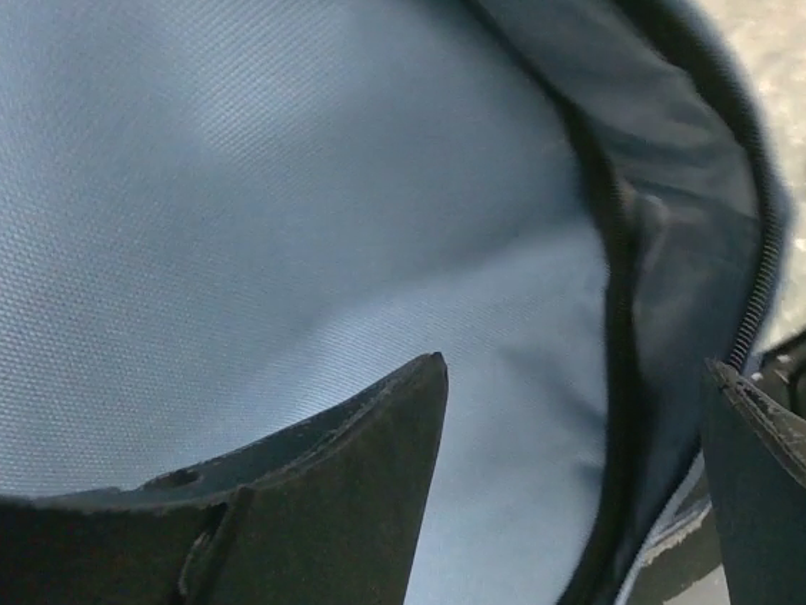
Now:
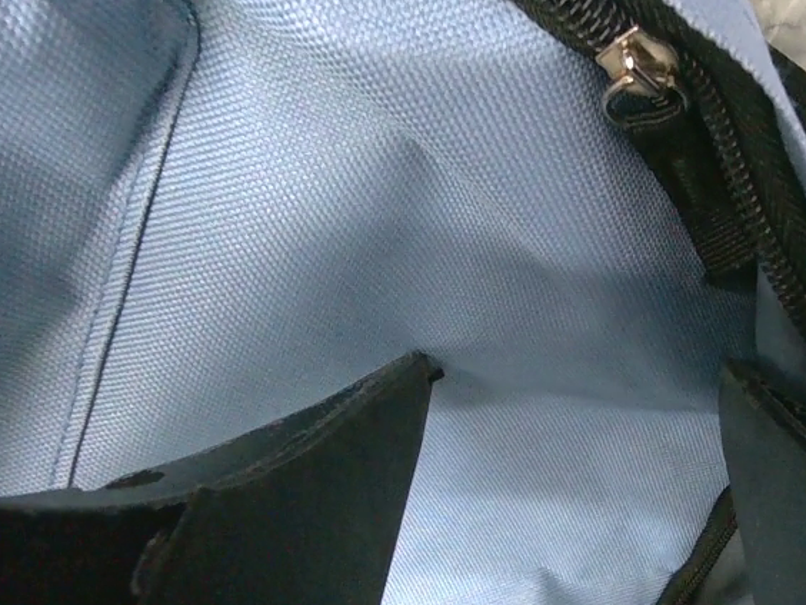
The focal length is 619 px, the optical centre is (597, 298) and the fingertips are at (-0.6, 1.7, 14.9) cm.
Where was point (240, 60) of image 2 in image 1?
out of view
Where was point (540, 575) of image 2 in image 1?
[501, 350]
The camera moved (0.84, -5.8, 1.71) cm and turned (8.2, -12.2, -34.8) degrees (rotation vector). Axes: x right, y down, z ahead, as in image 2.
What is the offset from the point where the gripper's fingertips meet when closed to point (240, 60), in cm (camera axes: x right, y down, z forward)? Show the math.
In image 1: out of view, so can't triangulate
Depth: about 13.4 cm
Right of the camera = (x - centre x) * depth / focal length = (240 - 597) * 13.4 / 619 = -7.7 cm
Down from the camera = (y - centre y) * depth / focal length = (60 - 298) * 13.4 / 619 = -5.2 cm
From the fingertips = (right, down, depth) - fingertips = (-7.7, -5.2, 13.4) - (-0.6, 1.7, 14.9) = (-7.1, -6.9, -1.5) cm
Would the fingertips close on that exact spot? no
